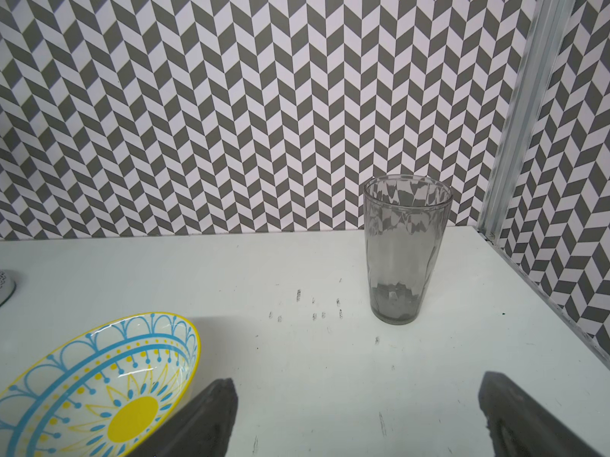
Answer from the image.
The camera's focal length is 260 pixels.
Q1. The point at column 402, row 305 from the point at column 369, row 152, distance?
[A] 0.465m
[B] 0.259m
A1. B

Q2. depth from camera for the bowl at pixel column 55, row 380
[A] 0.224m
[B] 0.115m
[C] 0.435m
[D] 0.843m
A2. A

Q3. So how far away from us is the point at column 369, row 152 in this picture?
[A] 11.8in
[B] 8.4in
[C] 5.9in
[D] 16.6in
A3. D

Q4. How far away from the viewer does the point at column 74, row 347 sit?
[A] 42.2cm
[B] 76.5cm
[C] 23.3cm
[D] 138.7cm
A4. C

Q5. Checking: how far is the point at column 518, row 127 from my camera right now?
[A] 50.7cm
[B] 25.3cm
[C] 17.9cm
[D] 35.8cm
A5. D

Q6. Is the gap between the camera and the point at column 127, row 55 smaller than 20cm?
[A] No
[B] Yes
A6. A

